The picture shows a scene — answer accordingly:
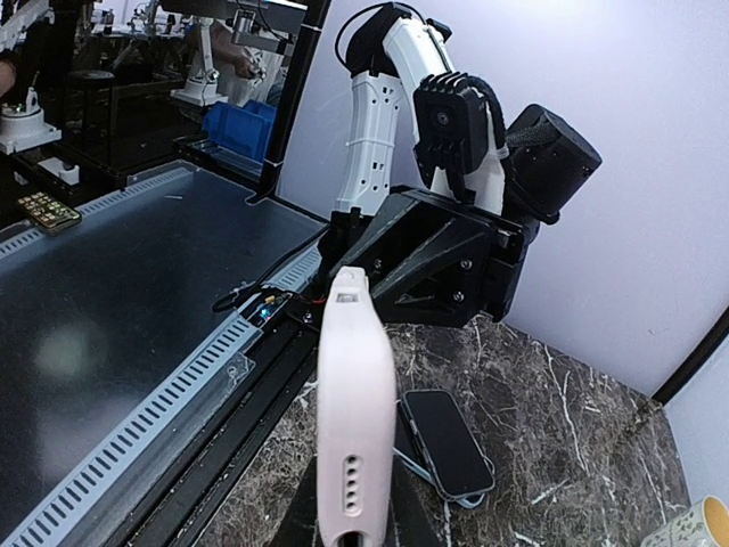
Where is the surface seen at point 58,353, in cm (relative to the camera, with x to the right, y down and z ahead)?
(-33.1, 8.9, 34.5)

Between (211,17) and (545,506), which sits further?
(211,17)

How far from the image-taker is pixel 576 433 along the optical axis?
1.672ft

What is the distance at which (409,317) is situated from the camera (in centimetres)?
20.5

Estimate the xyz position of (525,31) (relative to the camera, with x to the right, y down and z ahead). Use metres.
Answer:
(0.283, -0.400, 0.514)

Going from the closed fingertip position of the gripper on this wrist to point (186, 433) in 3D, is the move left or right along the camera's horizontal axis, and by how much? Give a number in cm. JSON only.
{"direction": "left", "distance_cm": 16.6}

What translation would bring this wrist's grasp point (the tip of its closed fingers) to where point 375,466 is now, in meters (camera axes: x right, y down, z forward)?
(0.003, -0.022, -0.038)

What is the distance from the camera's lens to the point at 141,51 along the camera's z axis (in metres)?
2.873

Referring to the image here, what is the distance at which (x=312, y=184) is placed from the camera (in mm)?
781

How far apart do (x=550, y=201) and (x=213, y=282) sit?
17.68 inches

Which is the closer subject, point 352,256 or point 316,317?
point 352,256

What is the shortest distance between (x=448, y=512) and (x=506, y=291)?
27.8 cm

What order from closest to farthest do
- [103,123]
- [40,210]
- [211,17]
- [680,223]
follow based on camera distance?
[40,210] < [680,223] < [211,17] < [103,123]

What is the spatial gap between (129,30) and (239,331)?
3.537 metres

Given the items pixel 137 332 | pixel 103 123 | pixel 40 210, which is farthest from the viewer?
pixel 103 123

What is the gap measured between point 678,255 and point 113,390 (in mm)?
922

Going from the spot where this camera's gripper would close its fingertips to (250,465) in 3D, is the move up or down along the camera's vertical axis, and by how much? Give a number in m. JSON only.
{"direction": "down", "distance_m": 0.134}

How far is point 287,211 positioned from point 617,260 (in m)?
0.660

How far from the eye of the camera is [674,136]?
0.492 m

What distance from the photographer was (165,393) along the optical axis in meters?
0.368

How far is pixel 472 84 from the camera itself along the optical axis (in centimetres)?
18.0

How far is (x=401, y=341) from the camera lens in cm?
56.9

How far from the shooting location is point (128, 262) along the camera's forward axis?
0.504 meters

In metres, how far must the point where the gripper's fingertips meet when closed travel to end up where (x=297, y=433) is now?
0.324

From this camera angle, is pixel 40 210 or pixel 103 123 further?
pixel 103 123

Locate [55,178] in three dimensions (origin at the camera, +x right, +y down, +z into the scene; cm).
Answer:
(-55.6, -17.9, 56.6)

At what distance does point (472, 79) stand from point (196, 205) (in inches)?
24.41
